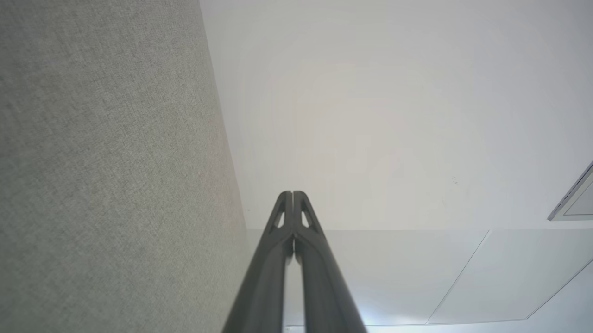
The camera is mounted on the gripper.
Could you figure out which of the spot at <212, 275> and the spot at <61, 219> is farther away?
the spot at <212, 275>
The spot at <216, 218> nearer to the lens than the spot at <193, 276>?
no
Please tell me the depth of the spot at <71, 151> as seen from the camera.
~12.4 centimetres
Tell me the distance from the viewpoint to the spot at <324, 21>.
~43.1 centimetres
What distance is the spot at <89, 273> from the camera at?
~13.5 centimetres
What's the distance between the spot at <89, 273> and the spot at <71, 151>?
~7.7 centimetres
